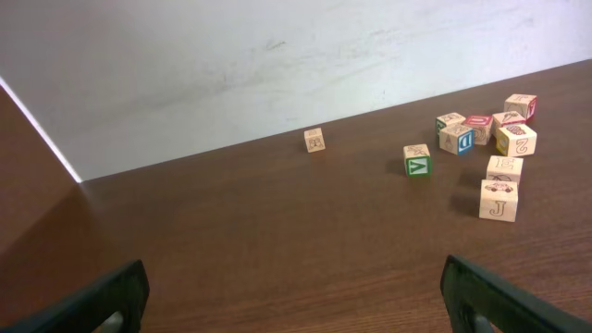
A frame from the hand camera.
Looking down the gripper's axis, the fingertips are behind the cube at (498,206) by 0.175 m.
From the fingertips, the distance to the K-and-pineapple block at (416,153) comes to 0.338 m.
Compared with the fingertips, the cube at (498,206) sits off to the side by 0.198 m to the right.
